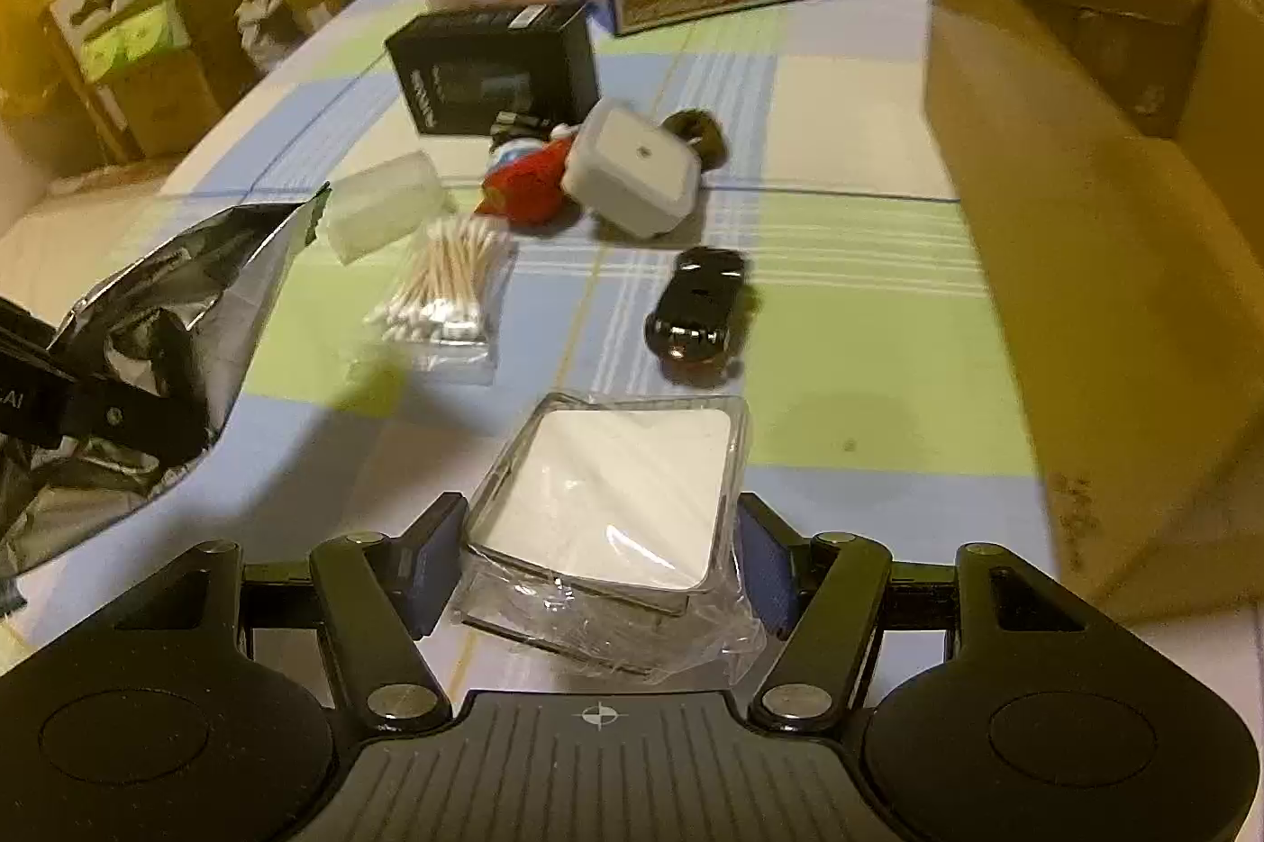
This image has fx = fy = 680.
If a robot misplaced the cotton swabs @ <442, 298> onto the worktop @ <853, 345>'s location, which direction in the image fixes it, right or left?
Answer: left
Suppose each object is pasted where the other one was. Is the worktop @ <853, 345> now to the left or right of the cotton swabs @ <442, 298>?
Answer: left
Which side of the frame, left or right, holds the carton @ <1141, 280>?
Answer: right
